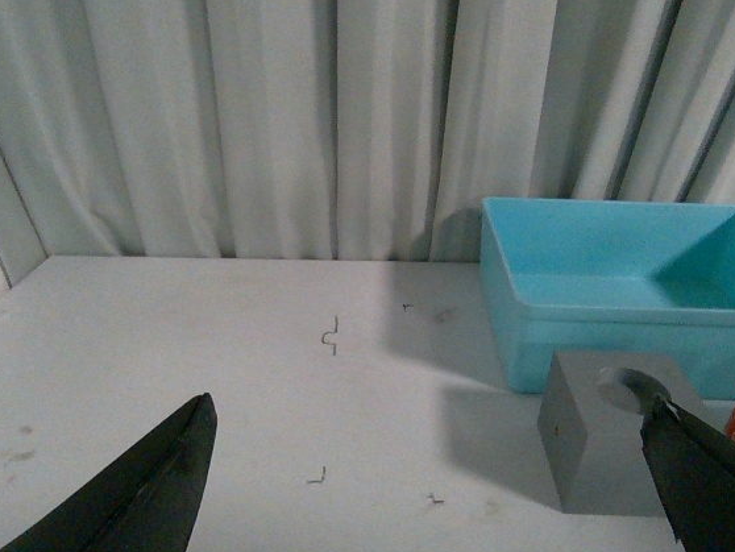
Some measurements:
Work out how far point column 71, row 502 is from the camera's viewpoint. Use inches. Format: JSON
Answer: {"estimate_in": 2.8}
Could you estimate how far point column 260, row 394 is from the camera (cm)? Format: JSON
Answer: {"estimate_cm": 47.8}
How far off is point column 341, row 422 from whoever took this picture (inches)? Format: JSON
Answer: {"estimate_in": 17.6}
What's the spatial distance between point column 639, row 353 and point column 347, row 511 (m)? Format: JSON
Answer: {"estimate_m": 0.253}
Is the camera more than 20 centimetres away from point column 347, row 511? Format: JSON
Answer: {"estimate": true}
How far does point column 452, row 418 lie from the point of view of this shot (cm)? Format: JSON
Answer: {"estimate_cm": 45.1}
